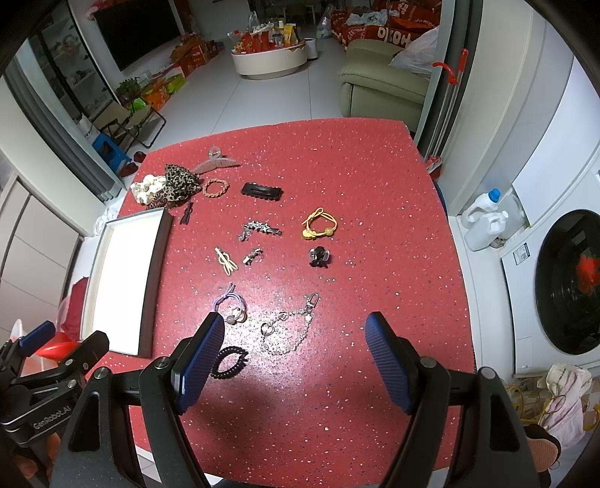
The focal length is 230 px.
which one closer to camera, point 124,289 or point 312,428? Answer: Point 312,428
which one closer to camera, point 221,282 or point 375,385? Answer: Point 375,385
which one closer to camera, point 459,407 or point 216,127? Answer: Point 459,407
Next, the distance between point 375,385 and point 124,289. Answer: Approximately 48.4 cm
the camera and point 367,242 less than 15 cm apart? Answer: Nope
